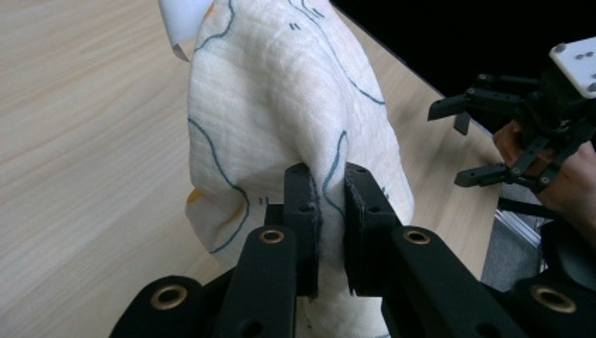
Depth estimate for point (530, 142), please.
28.1 centimeters
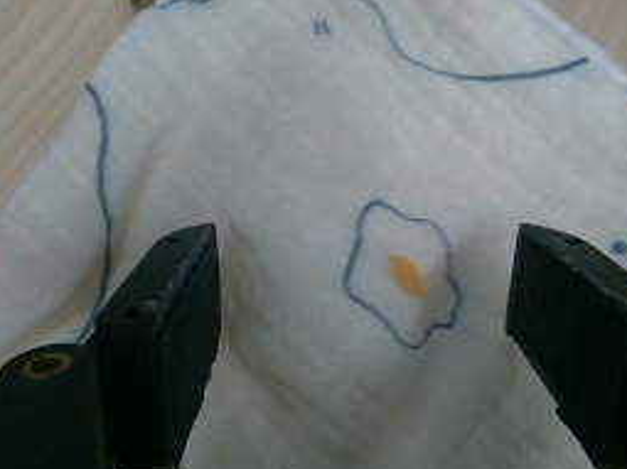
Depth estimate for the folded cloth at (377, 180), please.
11.7 centimeters
